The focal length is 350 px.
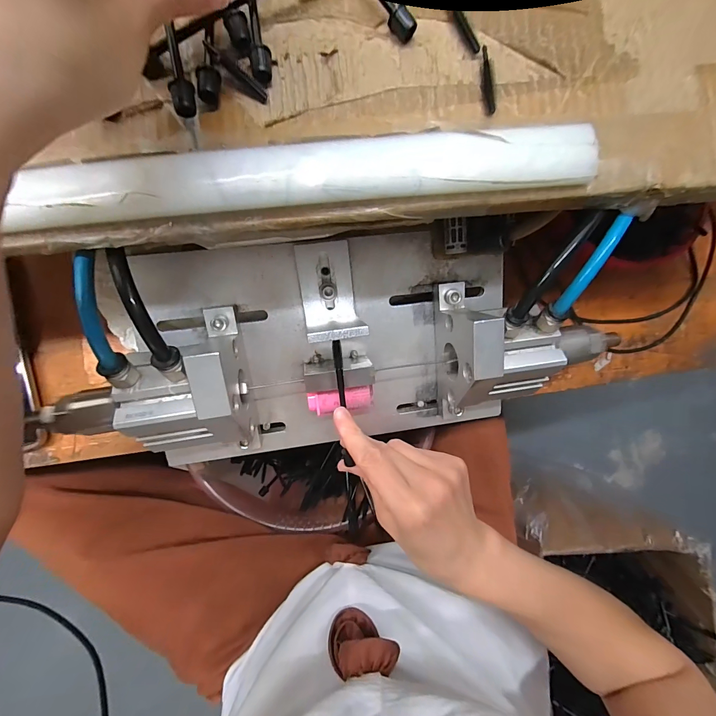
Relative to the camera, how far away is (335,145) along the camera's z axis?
157mm

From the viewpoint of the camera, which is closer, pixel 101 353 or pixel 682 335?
pixel 101 353

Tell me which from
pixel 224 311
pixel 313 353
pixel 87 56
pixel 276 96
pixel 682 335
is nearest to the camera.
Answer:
pixel 87 56

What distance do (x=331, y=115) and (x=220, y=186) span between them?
6.7 centimetres

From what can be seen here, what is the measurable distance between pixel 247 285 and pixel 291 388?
85mm

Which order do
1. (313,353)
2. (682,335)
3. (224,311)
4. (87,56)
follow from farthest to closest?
(682,335) > (313,353) > (224,311) > (87,56)

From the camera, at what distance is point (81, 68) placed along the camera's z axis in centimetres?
9.0

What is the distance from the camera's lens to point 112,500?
371 mm

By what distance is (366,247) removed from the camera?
253 millimetres

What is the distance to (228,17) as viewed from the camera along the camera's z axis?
15.8 centimetres

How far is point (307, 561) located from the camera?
0.404 metres

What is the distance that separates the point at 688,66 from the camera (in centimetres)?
18.3

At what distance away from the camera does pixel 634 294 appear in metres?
0.335

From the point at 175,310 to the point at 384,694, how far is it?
0.293m

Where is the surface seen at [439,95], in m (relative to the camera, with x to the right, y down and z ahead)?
(0.041, -0.132, 0.173)

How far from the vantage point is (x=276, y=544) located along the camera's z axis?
40.8 centimetres

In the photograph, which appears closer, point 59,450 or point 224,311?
point 224,311

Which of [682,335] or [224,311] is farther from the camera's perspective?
[682,335]

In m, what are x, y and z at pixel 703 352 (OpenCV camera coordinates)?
(0.334, -0.006, 0.334)

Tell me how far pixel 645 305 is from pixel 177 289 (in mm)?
417

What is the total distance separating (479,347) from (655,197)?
11.9cm

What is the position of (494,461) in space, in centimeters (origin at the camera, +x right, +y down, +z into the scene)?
(17.6, 13.4, 44.6)

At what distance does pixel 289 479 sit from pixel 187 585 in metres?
0.180
